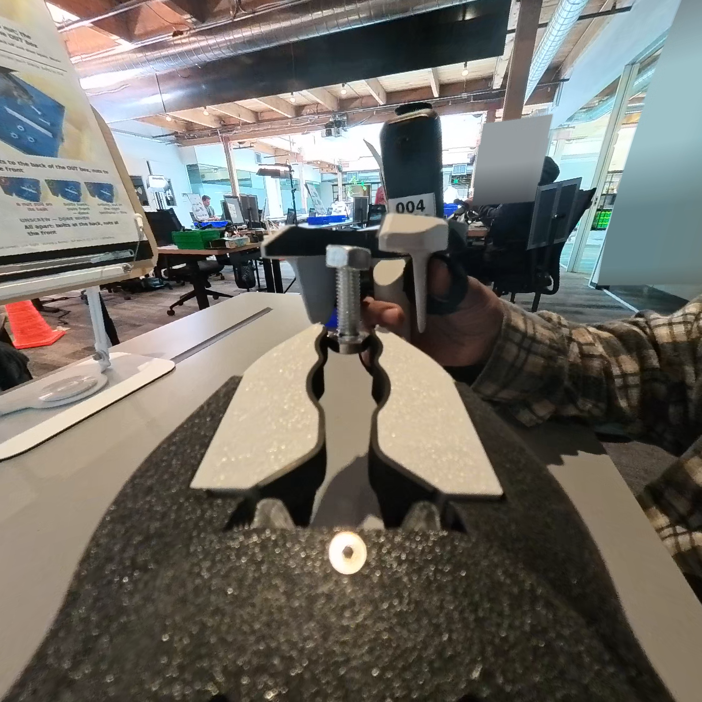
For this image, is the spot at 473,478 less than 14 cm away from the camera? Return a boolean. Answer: True
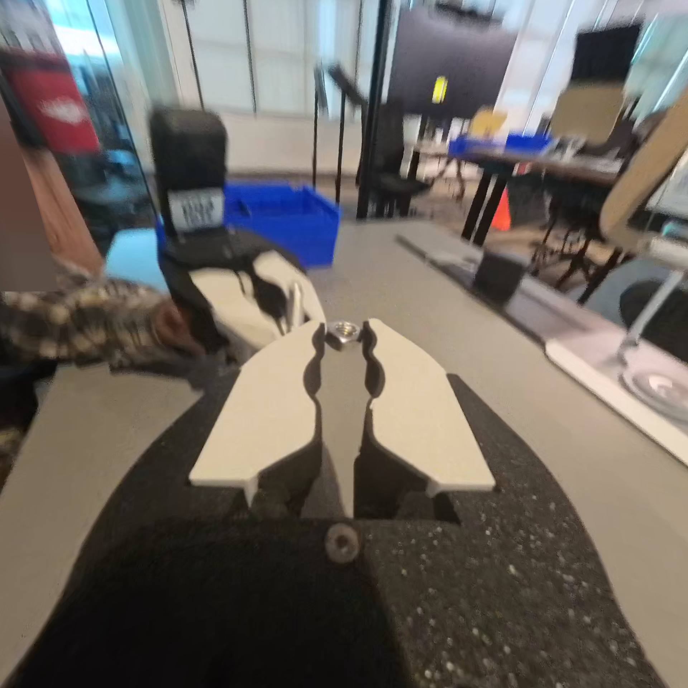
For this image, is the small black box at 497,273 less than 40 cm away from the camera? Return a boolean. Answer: False
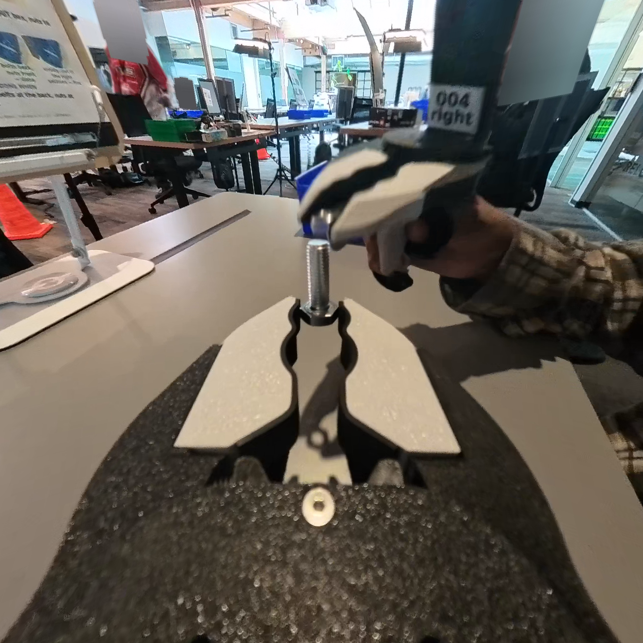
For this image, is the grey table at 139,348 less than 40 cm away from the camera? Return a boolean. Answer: True
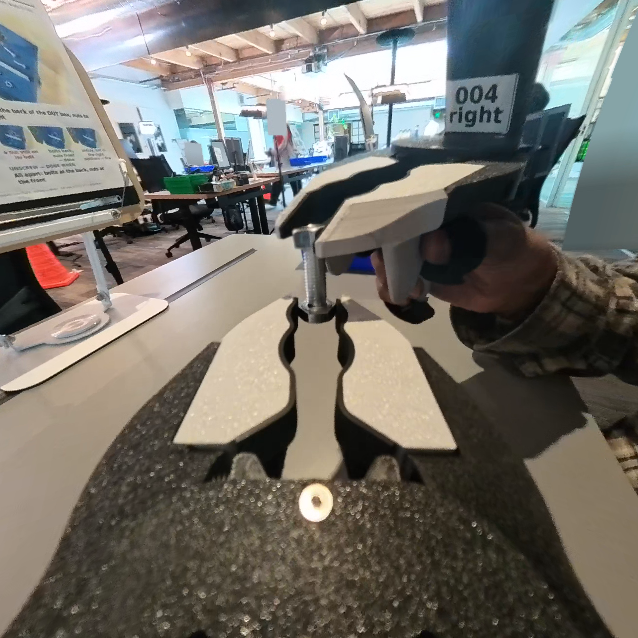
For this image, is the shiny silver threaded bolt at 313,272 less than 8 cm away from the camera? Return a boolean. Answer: False
